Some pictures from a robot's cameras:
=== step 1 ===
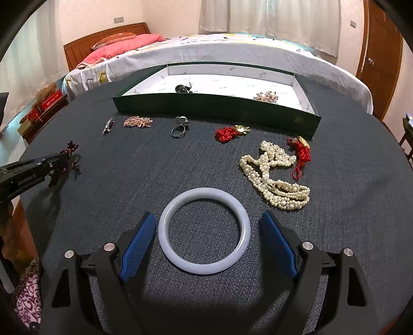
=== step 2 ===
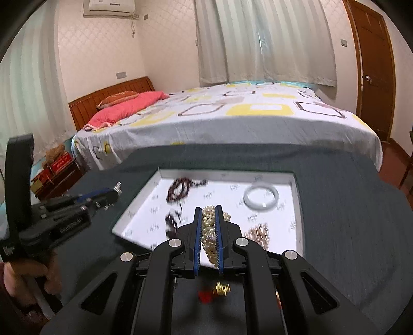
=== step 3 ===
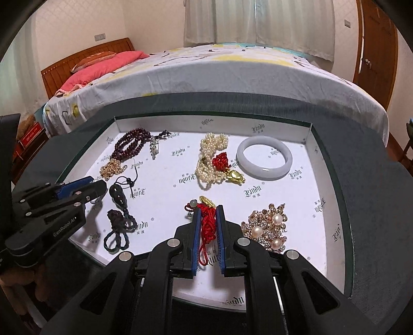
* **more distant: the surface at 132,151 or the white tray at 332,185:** The surface at 132,151.
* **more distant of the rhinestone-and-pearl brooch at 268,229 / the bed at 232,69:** The bed.
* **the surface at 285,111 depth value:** 29.4 centimetres.
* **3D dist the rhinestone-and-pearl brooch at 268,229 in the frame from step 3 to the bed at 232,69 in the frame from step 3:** 39.7 centimetres.
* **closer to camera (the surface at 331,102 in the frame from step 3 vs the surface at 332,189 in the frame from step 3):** The surface at 332,189 in the frame from step 3.
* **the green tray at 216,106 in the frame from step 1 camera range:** 19.0 centimetres.
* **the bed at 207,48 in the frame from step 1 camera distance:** 47.4 centimetres.
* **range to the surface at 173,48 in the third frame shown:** 144.2 centimetres.
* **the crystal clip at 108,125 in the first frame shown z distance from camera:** 20.9 centimetres.
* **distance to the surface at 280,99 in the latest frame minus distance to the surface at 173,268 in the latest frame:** 26.7 centimetres.
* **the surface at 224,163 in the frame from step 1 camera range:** 15.5 centimetres.
